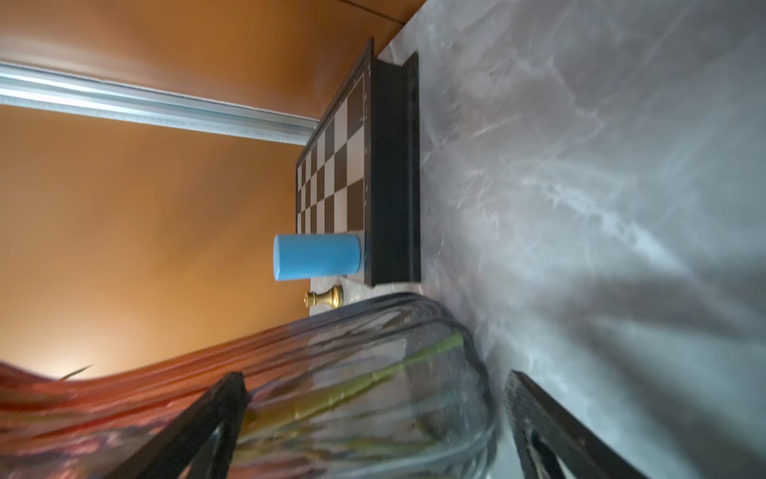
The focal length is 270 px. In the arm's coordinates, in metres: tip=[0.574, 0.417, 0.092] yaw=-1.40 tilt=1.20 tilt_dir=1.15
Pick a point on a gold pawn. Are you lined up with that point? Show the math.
Gold pawn: pixel (322, 297)
Going straight down, the gripper lands at: (513, 357)
Offset right in the image ≈ -0.257 m
Offset up in the image ≈ -0.006 m (measured in the arm's xy plane; from this camera angle, the point appears above the landing spot)
Image right, in the arm's axes = (cos(yaw), sin(yaw)) = (cos(-1.40), sin(-1.40)) = (0.170, -0.985)
Image up, in the arm's axes = (-sin(yaw), cos(yaw)) = (0.985, 0.170)
Move = offset right × image right + offset up × image up = -0.257 × (0.170, -0.985) + (-0.006) × (0.985, 0.170) = (-0.050, 0.252) m
Goal = tip + move = (0.574, 0.417) + (-0.050, 0.252) = (0.524, 0.669) m
Length of the move = √((-0.050)² + 0.252²) = 0.257 m
Lined up (within 0.02 m)? 0.257 ≥ 0.02, so no
